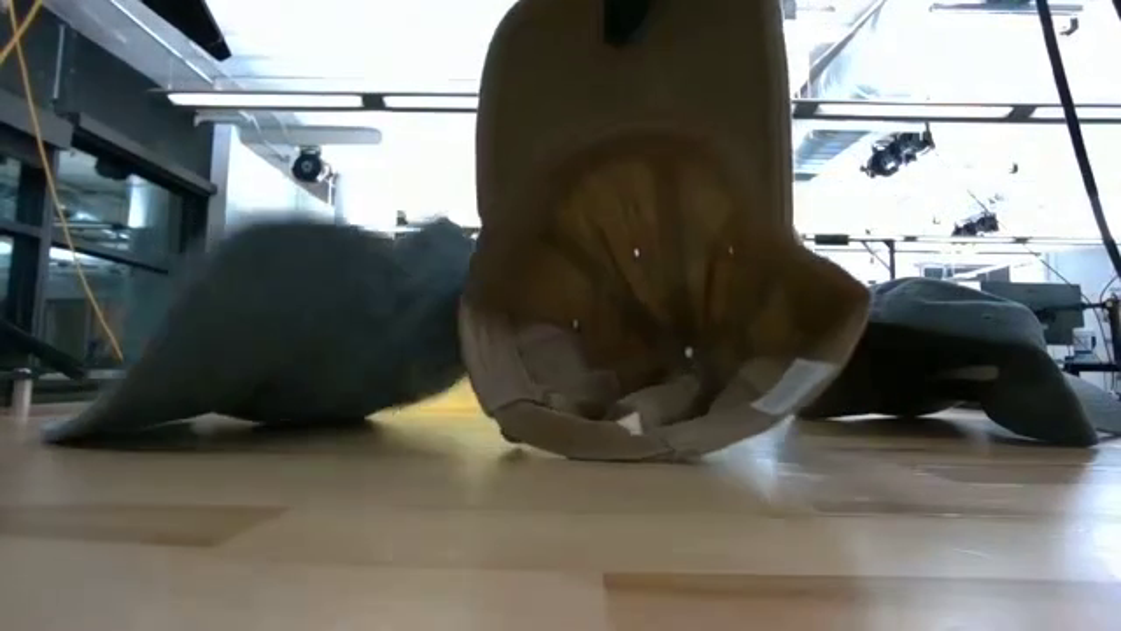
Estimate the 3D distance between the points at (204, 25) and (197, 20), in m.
0.004
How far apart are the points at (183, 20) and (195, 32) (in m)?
0.009
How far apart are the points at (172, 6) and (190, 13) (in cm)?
0.9
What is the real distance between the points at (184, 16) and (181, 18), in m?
0.002
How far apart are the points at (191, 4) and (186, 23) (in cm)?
1.2
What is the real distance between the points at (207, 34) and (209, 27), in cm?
0.5
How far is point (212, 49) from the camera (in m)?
0.431
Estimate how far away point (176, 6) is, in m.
0.359
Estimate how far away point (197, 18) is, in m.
0.367
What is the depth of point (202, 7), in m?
0.366
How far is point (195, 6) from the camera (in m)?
0.364
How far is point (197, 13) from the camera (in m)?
0.366
